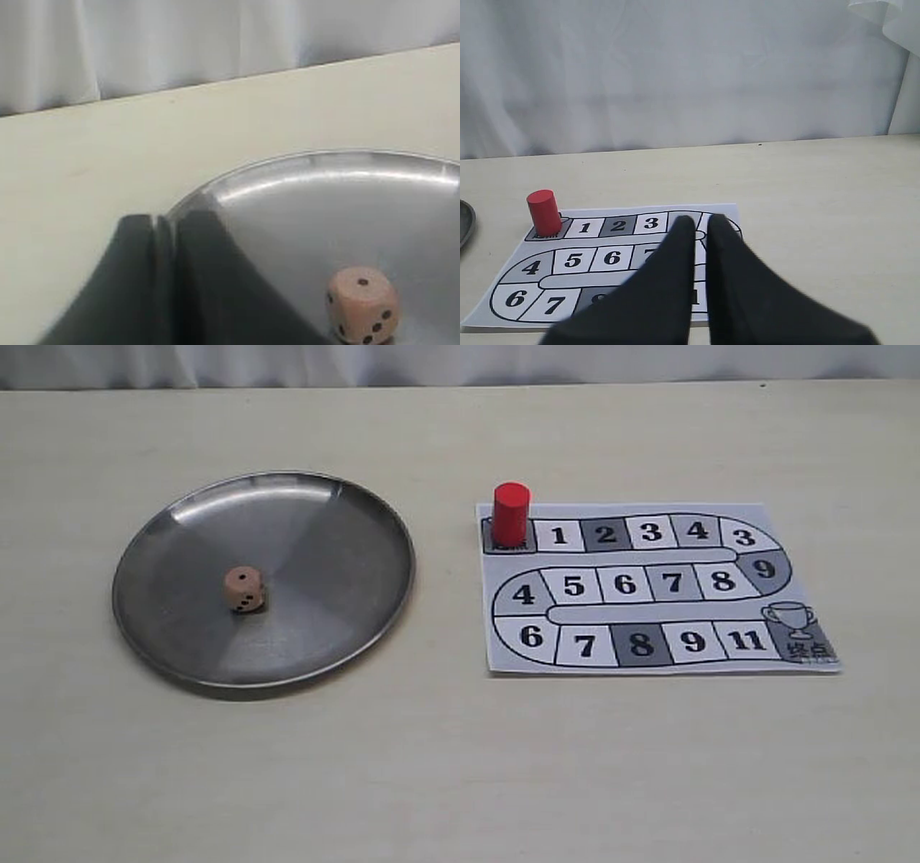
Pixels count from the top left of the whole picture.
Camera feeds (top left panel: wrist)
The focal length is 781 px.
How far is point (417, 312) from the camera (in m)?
0.41
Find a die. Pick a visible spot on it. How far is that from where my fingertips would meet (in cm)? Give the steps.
Where the fingertips would meet: at (177, 305), depth ≈ 12.0 cm
Die: at (361, 307), depth ≈ 37.6 cm
Ahead = object depth - fingertip depth = 37.6 - 12.0 = 25.6 cm
Right of the fingertips ≈ 9.1 cm
Down from the fingertips ≈ 6.9 cm
Distance = √(ahead² + right² + down²) = √(25.6² + 9.1² + 6.9²) = 28.0 cm
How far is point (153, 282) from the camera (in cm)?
9.4
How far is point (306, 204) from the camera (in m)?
0.50
